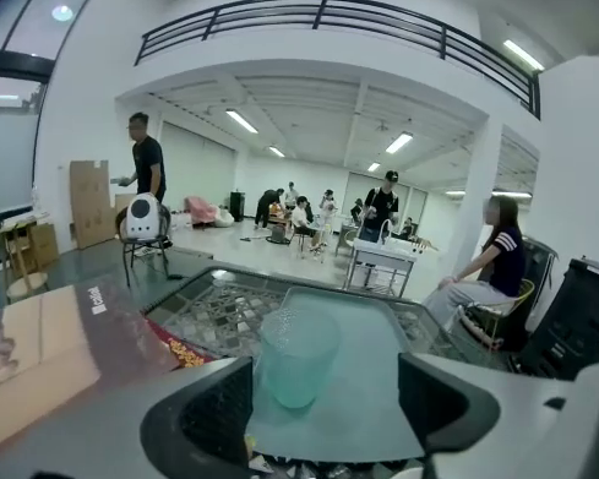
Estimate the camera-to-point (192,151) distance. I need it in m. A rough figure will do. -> Point (192,151) appears at a camera distance of 4.4 meters.
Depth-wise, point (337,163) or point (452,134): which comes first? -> Of point (452,134) and point (337,163), the one nearer the lens is point (452,134).
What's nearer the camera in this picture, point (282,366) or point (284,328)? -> From the camera's viewpoint, the closer of point (282,366) and point (284,328) is point (282,366).
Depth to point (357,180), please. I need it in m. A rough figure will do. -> The depth of point (357,180) is 5.5 meters.
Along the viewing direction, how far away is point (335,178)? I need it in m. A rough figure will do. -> Relative to the camera, point (335,178) sits at a depth of 5.4 meters.
